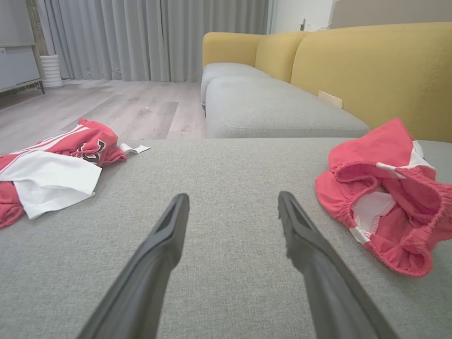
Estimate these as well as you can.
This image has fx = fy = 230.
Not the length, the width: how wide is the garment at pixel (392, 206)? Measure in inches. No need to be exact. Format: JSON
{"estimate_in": 5}
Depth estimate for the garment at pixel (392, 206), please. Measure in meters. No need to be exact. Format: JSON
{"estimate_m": 0.25}
